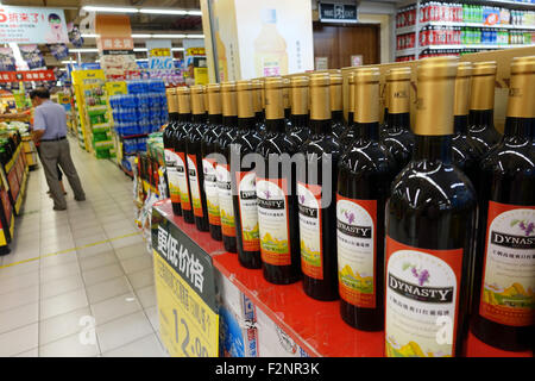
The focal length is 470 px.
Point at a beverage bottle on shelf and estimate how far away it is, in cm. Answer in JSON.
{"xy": [429, 231], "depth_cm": 39.1}
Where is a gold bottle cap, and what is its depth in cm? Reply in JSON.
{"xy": [435, 95], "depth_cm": 37.1}
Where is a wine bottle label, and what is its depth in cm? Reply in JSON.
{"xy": [421, 300], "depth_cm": 40.3}
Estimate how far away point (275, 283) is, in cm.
58.5
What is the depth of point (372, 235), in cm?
45.7
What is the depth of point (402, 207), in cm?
39.9
